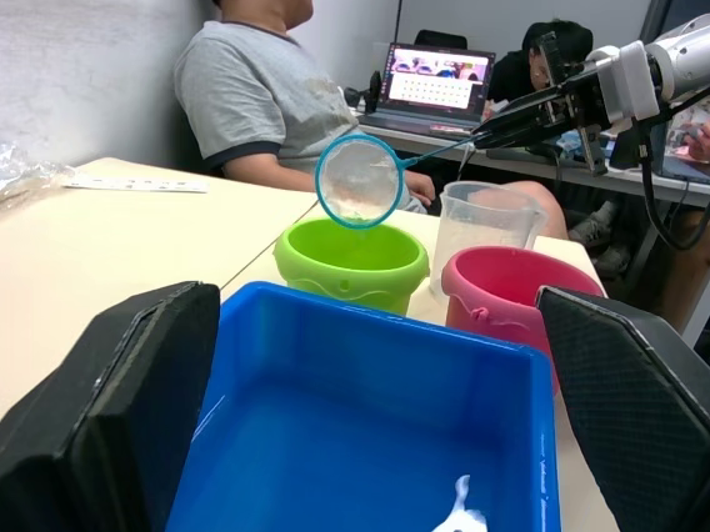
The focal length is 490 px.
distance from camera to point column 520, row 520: 8.3 inches
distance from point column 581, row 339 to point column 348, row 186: 12.9 inches
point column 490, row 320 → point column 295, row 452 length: 5.8 inches
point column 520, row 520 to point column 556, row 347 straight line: 6.2 inches
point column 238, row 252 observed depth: 22.2 inches
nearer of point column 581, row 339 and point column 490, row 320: point column 581, row 339
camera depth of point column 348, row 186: 15.6 inches
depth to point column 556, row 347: 3.5 inches
